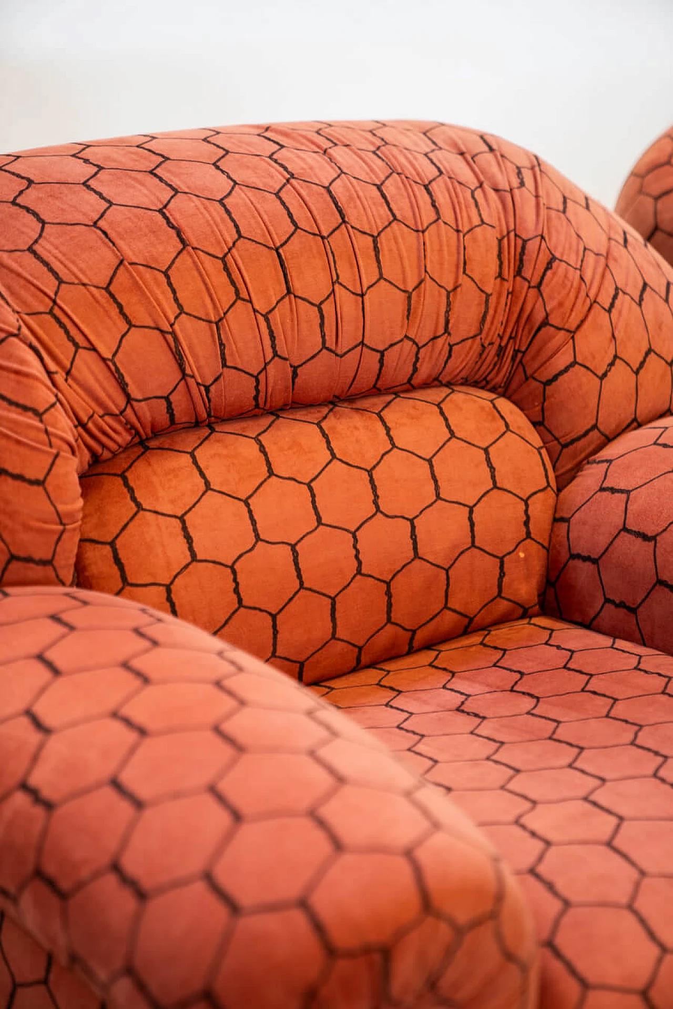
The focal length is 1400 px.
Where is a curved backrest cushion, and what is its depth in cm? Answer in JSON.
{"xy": [331, 524], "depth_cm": 153.0}
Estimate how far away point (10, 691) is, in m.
1.166
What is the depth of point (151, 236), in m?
1.447
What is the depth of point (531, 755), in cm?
136.3
